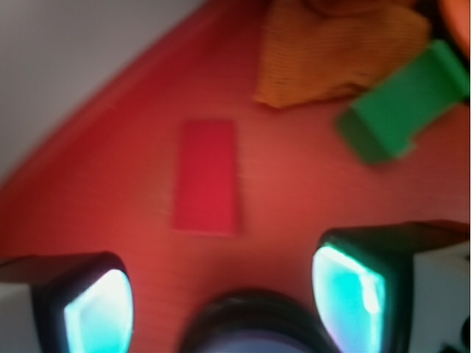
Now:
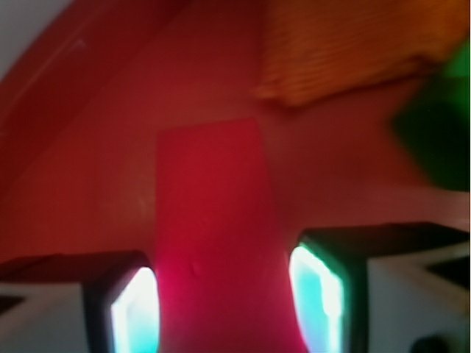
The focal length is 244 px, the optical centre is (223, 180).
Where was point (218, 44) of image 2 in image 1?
[236, 68]
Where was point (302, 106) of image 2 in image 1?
[283, 109]
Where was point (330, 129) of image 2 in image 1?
[300, 125]
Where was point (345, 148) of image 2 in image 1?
[308, 138]
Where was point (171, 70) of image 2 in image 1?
[206, 81]
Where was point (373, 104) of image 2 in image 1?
[329, 111]
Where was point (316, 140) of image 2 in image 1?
[290, 131]
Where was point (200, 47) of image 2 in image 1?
[225, 69]
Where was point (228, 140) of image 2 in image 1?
[236, 126]
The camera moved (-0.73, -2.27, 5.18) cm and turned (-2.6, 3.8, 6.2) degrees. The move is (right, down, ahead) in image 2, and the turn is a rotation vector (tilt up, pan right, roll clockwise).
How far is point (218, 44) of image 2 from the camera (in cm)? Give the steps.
In image 1: (236, 68)
Lens distortion: small
Without the rotation = (236, 68) rotated by (2.6, -3.8, -6.2) degrees = (207, 54)
Parallax in x = 207 - 218 = -11 px
Pixels from centre = 207 - 223 = -16 px
Depth = (focal length · move right - pixels from centre · move ahead) / parallax = (244 · (-0.73) - (-16) · 5.18) / (-11) = (-178.12 - (-82.88)) / (-11) = -95.24 / (-11) = 8.7 cm
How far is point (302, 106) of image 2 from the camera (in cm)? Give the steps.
In image 1: (283, 109)
Lens distortion: small
Without the rotation = (283, 109) rotated by (2.6, -3.8, -6.2) degrees = (258, 93)
Parallax in x = 258 - 302 = -44 px
Pixels from centre = 258 - 223 = 35 px
Depth = (focal length · move right - pixels from centre · move ahead) / parallax = (244 · (-0.73) - 35 · 5.18) / (-44) = (-178.12 - 181.3) / (-44) = -359.42 / (-44) = 8.2 cm
